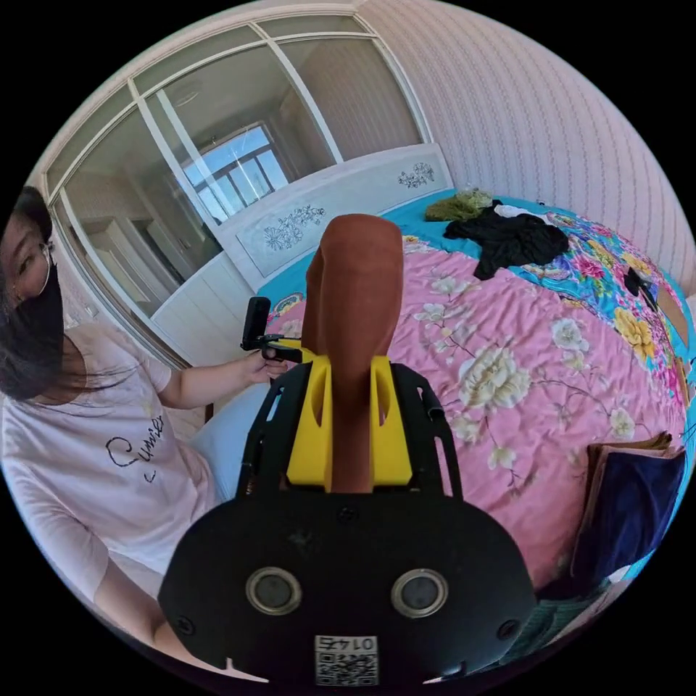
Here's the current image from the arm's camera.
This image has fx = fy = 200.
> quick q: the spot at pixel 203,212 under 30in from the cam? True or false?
false
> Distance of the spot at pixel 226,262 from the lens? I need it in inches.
approx. 51.5in
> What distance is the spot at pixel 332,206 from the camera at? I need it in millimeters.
approx. 1286mm
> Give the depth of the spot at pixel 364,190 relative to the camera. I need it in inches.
approx. 50.9in
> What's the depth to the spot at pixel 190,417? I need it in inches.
approx. 57.9in
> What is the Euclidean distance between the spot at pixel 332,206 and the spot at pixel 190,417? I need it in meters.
approx. 2.159m
